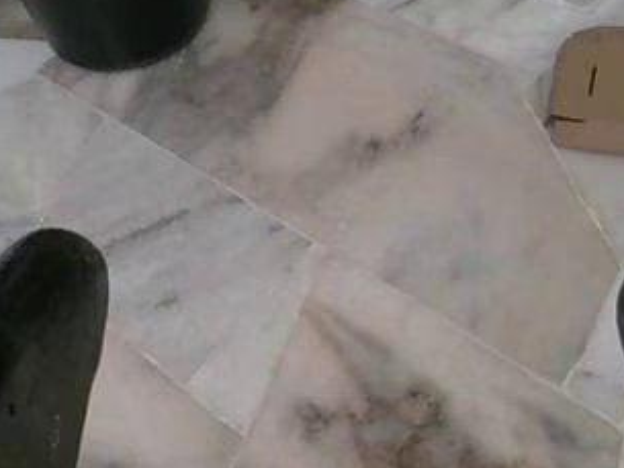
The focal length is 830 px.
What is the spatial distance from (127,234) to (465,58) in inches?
17.33

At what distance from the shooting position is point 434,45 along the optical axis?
39.44 inches

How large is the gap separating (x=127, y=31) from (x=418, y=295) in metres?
0.47

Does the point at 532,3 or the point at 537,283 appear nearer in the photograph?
the point at 537,283

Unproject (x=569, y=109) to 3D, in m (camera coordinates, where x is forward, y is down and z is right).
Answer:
(0.896, -0.131, 0.269)

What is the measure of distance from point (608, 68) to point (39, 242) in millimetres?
904

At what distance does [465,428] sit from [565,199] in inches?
10.67

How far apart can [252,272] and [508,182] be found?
285mm

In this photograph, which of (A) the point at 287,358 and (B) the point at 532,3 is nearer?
(A) the point at 287,358

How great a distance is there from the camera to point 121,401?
79.4 cm

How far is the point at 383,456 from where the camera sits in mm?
743

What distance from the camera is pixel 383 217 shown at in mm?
880

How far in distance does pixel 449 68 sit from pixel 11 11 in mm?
599

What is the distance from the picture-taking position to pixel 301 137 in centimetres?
94.9

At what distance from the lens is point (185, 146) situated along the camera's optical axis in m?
0.96

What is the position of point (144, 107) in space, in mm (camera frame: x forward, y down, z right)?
(1000, -154, -205)

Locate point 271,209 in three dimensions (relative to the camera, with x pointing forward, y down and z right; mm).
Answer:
(899, -26, -46)

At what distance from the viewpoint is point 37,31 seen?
3.586ft

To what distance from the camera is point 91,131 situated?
3.236 ft

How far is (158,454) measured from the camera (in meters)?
0.76
